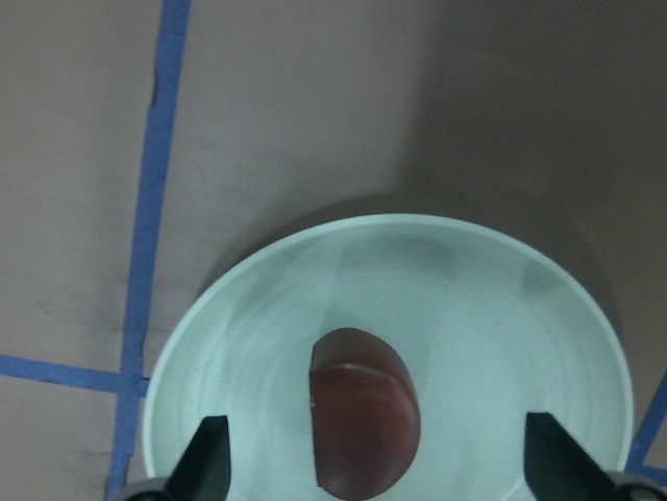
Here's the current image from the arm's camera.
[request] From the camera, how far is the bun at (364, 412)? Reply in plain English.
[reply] Approximately 17.6cm.
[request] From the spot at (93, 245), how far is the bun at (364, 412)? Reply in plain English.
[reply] The distance is about 12.7cm.
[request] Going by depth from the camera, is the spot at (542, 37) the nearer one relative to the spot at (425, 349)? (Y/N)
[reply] Y.
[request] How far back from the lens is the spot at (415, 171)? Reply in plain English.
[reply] 19.1cm.
